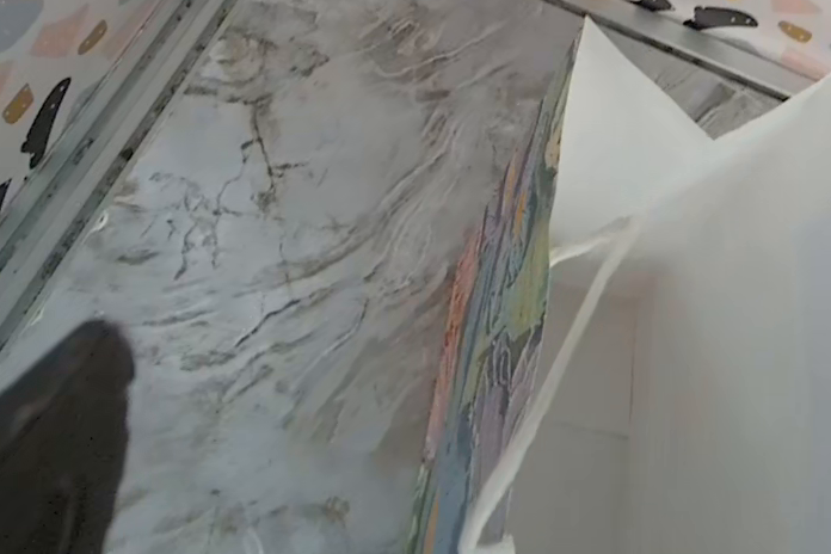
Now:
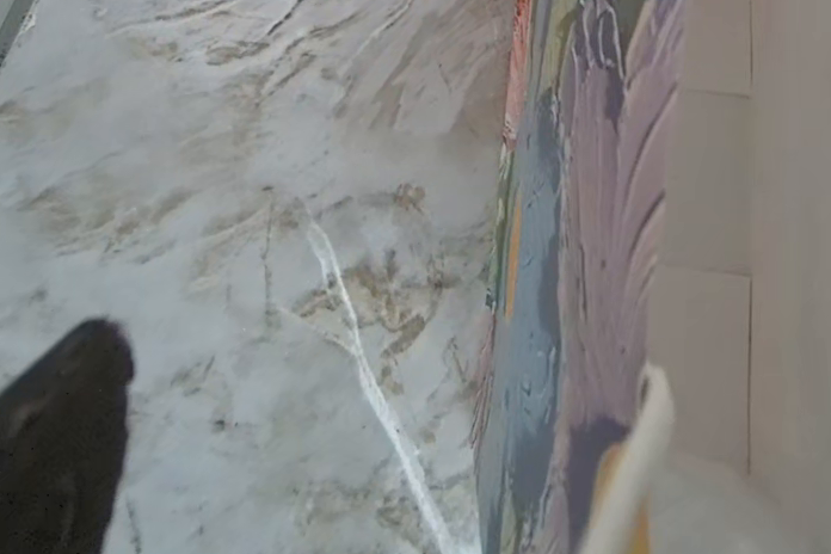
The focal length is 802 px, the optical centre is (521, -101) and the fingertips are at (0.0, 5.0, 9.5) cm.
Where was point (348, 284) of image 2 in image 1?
out of view
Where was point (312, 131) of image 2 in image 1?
[260, 440]
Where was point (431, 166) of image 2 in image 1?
[358, 482]
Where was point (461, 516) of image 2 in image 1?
out of view
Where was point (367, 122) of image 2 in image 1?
[308, 435]
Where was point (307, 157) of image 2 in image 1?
[253, 464]
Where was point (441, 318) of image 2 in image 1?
out of view
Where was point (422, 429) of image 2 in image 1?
out of view
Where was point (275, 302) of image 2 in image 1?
out of view
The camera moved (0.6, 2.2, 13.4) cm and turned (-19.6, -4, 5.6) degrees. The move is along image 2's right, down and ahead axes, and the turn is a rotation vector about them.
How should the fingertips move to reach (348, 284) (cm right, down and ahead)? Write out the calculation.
Same point in image 1: out of view, so can't triangulate
Depth by eye ~ 32.6 cm
Right of the camera ~ -7.1 cm
Down from the camera ~ 14.6 cm
From the fingertips = (right, down, depth) - fingertips = (-7.1, 14.6, 32.6) - (0.0, 5.0, 9.5) = (-7.1, 9.6, 23.1) cm
Between the fingers? no
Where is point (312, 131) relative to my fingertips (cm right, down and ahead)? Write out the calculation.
Same point in image 1: (260, 440)
Lens distortion: small, but non-square pixels can throw off triangulation
Depth by eye ~ 34.5 cm
Right of the camera ~ -9.0 cm
Down from the camera ~ 9.3 cm
From the fingertips = (right, down, depth) - fingertips = (-9.0, 9.3, 34.5) - (0.0, 5.0, 9.5) = (-9.0, 4.3, 25.0) cm
Between the fingers? no
